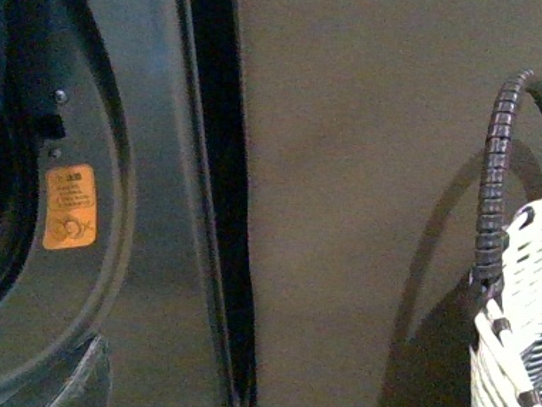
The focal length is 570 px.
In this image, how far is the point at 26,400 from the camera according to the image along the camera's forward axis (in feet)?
0.27

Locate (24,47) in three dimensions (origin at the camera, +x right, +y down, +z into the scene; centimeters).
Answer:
(-13.9, -8.8, 32.4)

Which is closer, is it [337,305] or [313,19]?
[313,19]

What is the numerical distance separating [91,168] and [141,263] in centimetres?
7.6

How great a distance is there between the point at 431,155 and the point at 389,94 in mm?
50

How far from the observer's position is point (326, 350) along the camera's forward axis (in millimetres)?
449

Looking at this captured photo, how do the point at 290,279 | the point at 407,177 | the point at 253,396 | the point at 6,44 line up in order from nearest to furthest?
the point at 6,44
the point at 407,177
the point at 290,279
the point at 253,396

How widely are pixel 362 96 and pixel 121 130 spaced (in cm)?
14.7

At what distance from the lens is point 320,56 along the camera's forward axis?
33.6cm

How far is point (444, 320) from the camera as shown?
16.70 inches

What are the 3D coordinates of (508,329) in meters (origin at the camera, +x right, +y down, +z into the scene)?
(0.094, 0.050, 0.221)

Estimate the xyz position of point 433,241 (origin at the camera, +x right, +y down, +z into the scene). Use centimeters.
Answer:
(11.3, 2.6, 39.1)

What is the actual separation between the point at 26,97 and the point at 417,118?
0.775 feet

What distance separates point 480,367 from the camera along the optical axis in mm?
226

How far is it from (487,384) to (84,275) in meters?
0.28

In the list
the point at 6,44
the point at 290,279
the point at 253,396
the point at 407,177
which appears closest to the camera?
the point at 6,44

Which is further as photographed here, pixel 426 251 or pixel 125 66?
pixel 426 251

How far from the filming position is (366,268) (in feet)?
1.33

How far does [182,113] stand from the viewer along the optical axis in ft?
1.11

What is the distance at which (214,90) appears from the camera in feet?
1.18

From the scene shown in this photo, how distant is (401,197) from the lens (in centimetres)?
37.6

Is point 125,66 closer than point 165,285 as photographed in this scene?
Yes

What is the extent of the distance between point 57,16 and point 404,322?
313 millimetres
